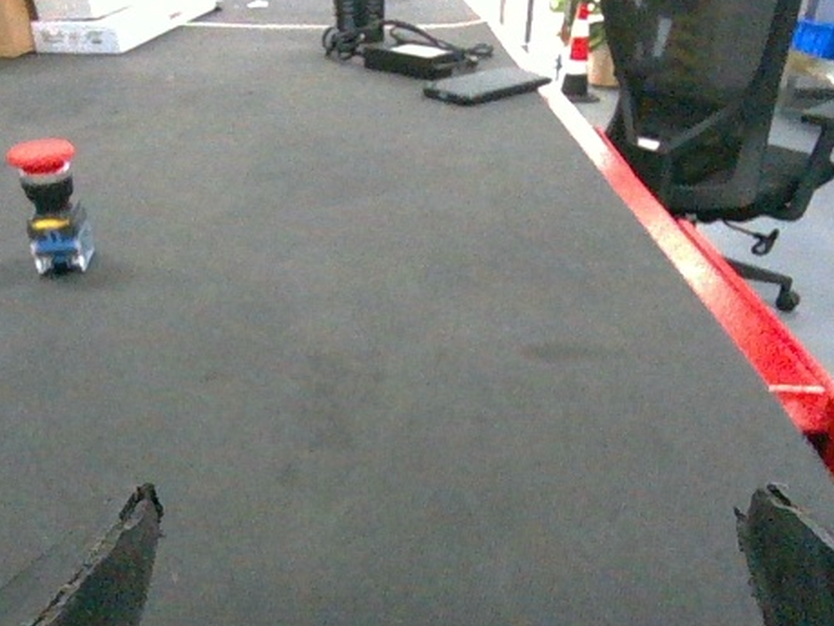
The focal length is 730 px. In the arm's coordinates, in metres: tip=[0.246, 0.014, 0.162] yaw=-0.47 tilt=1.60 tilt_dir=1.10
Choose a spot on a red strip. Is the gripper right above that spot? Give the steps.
Red strip: pixel (776, 372)
Spot straight below the gripper: below the picture
Gap right in the picture ≈ 0.205 m
Gap up in the picture ≈ 0.268 m
Picture right, in the arm's axes = (cos(yaw), sin(yaw)) = (cos(-0.47), sin(-0.47)) = (0.892, -0.453)
Picture up, in the arm's axes = (-sin(yaw), cos(yaw)) = (0.453, 0.892)
Move = gap right * picture right + gap up * picture up = 0.205 * (0.892, -0.453) + 0.268 * (0.453, 0.892) = (0.304, 0.146) m
New position = tip + move = (0.246, 0.014) + (0.304, 0.146) = (0.550, 0.160) m
Distance to move = sqrt(0.304^2 + 0.146^2) = 0.337 m
Lined up (within 0.02 m)? 0.337 >= 0.02, so no
